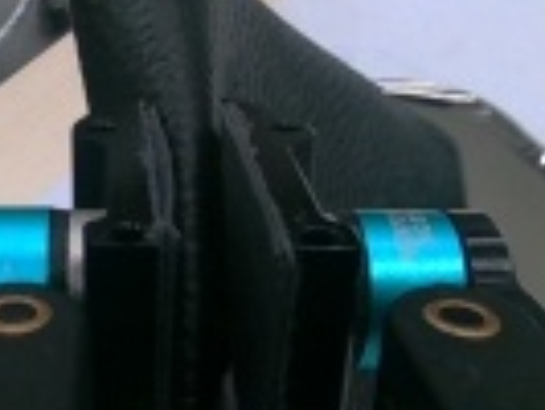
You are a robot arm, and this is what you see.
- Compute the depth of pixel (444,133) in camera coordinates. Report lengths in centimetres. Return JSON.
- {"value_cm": 20.1}
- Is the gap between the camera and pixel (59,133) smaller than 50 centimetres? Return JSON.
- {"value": true}
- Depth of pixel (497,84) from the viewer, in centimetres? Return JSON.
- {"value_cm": 34.5}
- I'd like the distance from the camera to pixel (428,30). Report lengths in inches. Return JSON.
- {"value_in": 14.3}
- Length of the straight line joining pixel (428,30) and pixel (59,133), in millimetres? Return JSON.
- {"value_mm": 152}
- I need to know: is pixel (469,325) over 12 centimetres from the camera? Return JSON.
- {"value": false}
